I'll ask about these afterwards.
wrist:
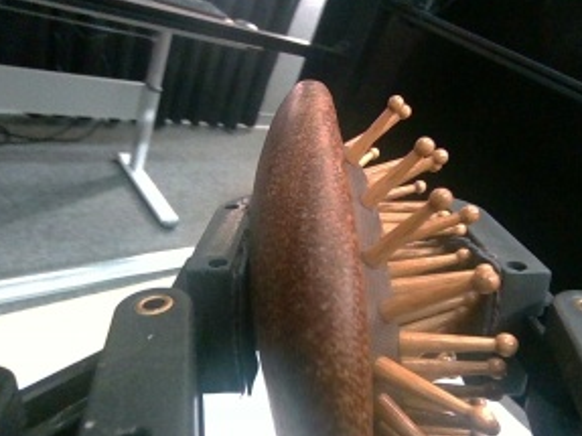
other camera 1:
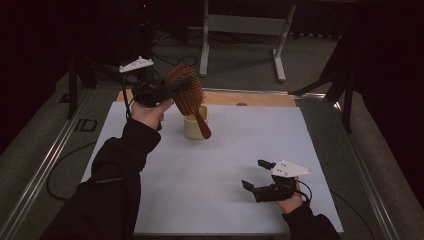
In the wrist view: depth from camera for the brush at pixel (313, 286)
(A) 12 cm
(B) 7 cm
B
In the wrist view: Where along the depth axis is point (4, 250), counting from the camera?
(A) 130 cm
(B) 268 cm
A
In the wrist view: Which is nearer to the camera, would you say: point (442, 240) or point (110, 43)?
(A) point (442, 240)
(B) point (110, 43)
A
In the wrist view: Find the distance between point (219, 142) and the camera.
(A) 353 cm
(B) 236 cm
B
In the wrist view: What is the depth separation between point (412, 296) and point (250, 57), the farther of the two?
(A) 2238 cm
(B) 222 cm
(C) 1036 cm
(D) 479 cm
B
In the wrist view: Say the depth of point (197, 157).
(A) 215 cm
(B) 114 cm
A
